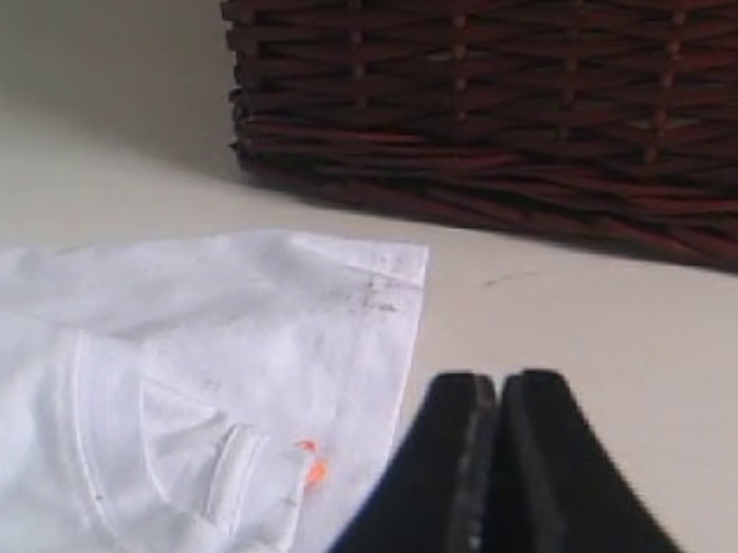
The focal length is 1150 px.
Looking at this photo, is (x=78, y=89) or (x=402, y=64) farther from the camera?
(x=78, y=89)

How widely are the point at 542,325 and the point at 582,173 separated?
0.068 meters

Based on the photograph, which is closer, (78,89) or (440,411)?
(440,411)

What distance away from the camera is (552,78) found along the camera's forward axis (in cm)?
43.3

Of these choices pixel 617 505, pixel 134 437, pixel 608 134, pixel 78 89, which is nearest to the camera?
pixel 617 505

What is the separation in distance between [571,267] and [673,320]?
4.8 centimetres

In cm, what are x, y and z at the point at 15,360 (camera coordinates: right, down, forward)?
(-10.8, 2.5, 37.7)

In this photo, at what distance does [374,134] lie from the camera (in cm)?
47.4

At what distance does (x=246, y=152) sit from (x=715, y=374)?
0.222 metres

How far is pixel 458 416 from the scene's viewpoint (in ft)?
0.345

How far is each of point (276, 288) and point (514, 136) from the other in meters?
0.111

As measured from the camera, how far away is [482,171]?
0.467 meters

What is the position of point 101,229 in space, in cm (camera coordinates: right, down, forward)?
(-10.7, -2.0, 48.3)

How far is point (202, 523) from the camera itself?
0.357 metres

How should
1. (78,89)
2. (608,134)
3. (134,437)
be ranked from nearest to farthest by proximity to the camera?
(134,437)
(608,134)
(78,89)

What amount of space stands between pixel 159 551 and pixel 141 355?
6.4cm

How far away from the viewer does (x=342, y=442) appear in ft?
1.252

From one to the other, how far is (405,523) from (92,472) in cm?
29.4

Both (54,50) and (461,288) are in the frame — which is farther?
(54,50)

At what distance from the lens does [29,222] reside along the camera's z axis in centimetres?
48.8

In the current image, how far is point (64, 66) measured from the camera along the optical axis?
61.0cm

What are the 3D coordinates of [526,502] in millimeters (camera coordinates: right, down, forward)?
(12, 18, 92)

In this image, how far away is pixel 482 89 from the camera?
446 mm
